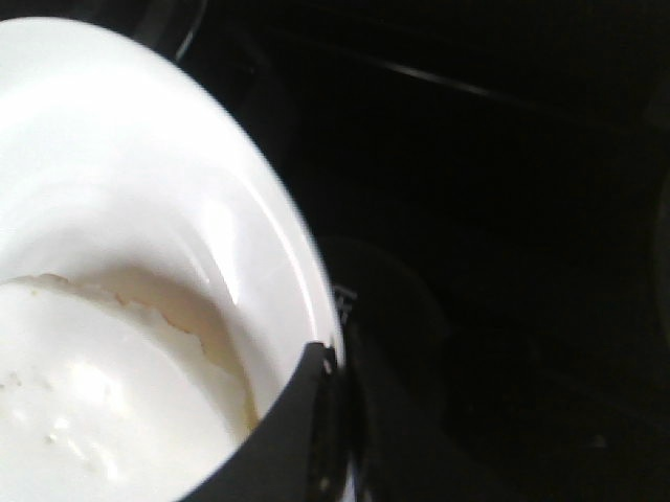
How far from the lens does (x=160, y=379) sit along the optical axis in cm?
15.1

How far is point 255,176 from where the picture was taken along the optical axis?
0.145 m

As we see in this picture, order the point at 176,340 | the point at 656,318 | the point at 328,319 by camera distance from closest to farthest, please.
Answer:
1. the point at 328,319
2. the point at 176,340
3. the point at 656,318

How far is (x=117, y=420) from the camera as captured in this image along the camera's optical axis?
0.157m

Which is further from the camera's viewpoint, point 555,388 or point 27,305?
point 555,388

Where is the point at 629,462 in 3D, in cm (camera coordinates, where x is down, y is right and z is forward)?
(8.7, 11.6, 20.2)

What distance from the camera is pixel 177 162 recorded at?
0.154 meters

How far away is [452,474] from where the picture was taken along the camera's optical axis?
65mm

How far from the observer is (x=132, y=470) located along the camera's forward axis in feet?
0.513

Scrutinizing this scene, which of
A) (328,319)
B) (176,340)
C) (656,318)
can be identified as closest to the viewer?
(328,319)

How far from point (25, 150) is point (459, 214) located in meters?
0.173

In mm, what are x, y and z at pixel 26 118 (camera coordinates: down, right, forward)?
(-37, -95, 162)

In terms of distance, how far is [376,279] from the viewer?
24.2 centimetres

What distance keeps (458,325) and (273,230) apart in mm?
119

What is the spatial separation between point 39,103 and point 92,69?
0.075ft

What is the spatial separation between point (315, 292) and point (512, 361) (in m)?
0.123

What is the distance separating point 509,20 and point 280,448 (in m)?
0.235

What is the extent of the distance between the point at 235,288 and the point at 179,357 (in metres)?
0.025

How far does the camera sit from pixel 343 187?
0.256 m

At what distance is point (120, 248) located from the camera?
16.7 centimetres

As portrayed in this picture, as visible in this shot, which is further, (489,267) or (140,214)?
(489,267)

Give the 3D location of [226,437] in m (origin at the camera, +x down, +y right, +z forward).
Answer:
(0.056, -0.029, 0.145)

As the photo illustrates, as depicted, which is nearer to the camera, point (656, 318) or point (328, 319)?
point (328, 319)
